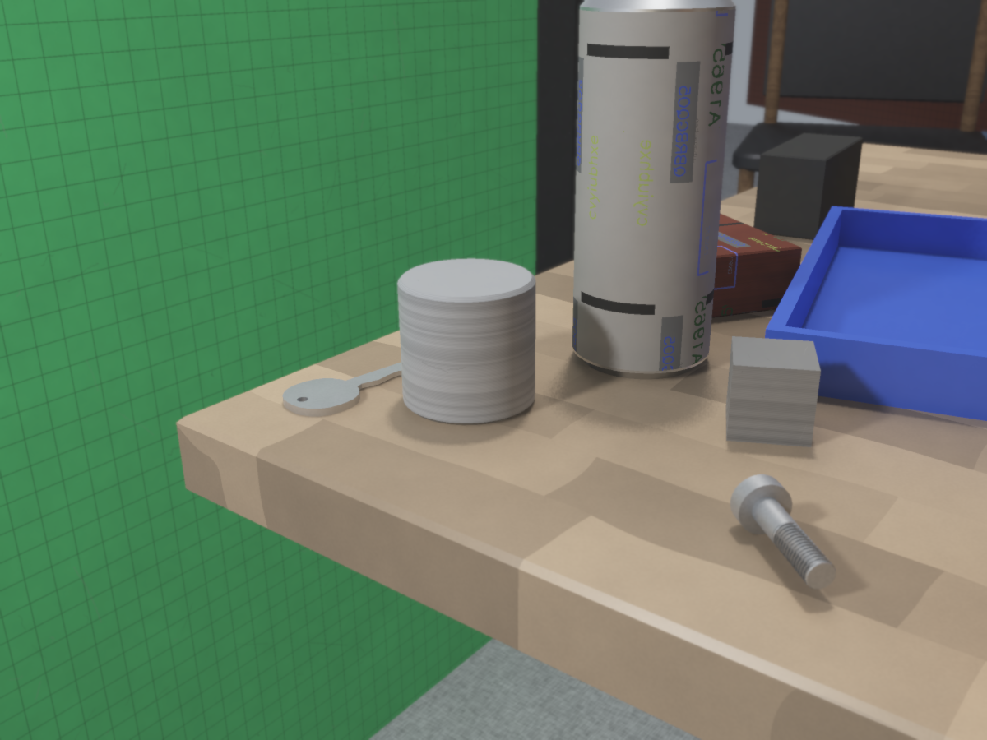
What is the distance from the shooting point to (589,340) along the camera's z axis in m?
0.370

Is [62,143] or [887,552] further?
[62,143]

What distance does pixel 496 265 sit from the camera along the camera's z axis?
348 mm

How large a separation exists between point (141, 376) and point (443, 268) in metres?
0.462

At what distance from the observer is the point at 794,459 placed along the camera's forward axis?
30.8cm

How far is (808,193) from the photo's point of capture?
54.1 centimetres

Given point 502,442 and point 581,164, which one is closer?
point 502,442

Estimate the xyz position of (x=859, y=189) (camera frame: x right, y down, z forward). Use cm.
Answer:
(24.9, -12.2, 66.9)

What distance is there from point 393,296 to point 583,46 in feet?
2.010

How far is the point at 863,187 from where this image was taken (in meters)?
0.677

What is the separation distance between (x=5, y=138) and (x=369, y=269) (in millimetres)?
348

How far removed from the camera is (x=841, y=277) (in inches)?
18.65

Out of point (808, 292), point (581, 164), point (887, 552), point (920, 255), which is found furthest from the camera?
point (920, 255)

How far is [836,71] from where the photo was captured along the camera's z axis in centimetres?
200.0

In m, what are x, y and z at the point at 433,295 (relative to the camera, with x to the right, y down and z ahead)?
(-0.019, -0.024, 0.318)

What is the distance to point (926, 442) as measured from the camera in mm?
317

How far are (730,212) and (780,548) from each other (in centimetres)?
39.7
